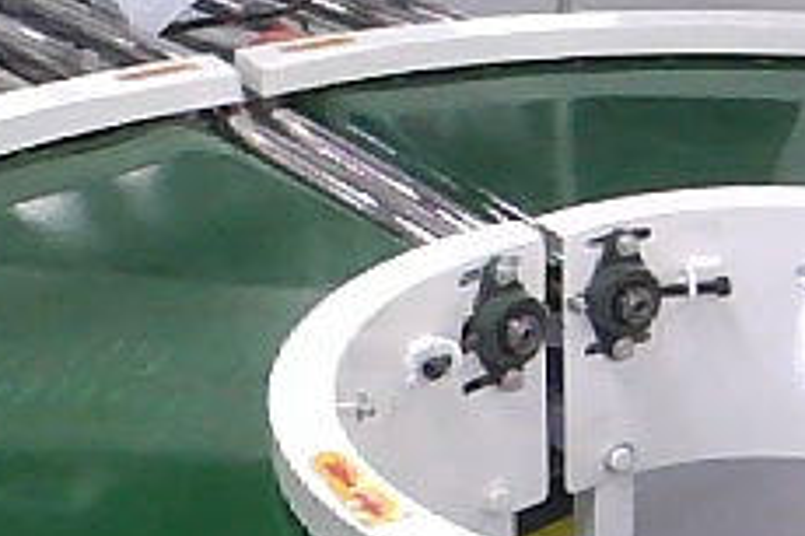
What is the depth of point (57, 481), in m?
1.045
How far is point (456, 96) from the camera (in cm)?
178.1
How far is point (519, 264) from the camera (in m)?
1.288
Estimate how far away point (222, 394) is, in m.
1.145
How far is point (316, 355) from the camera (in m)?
1.111
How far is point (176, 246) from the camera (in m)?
1.390
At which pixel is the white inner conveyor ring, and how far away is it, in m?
(687, 432), 1.427 m
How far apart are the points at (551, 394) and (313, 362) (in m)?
0.313
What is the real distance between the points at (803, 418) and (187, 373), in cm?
51.9
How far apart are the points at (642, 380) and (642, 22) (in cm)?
58.5
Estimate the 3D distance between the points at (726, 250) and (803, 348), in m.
0.108
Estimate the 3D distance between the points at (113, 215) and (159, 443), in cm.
43.8
